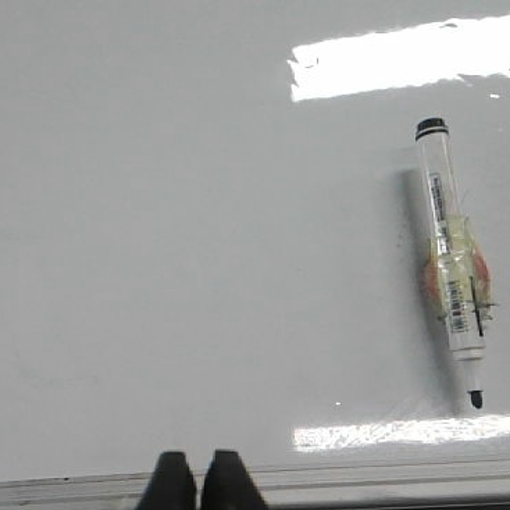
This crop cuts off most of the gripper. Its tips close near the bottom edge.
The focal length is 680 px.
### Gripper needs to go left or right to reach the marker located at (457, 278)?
right

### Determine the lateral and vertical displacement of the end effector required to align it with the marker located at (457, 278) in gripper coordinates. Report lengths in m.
0.120 m right; 0.025 m down

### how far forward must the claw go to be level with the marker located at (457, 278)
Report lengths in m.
0.194 m

